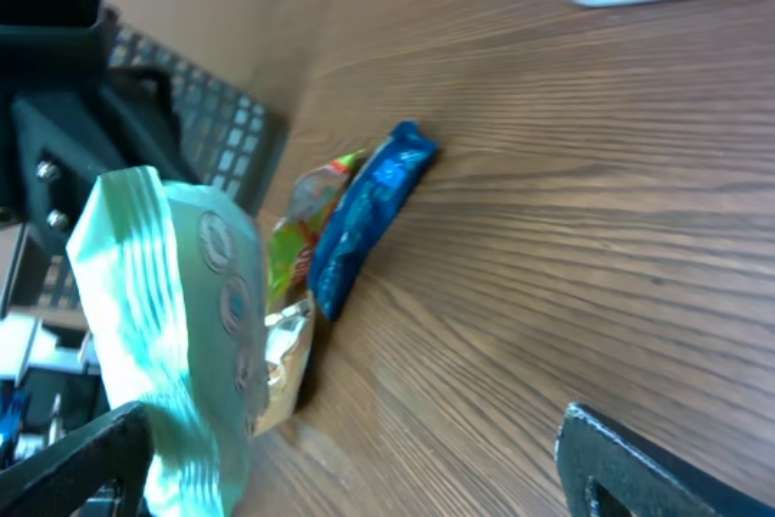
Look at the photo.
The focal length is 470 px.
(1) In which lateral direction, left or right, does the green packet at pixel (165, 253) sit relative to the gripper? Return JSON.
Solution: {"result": "left"}
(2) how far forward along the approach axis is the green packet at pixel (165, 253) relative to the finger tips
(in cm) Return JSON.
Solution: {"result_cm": 0.7}
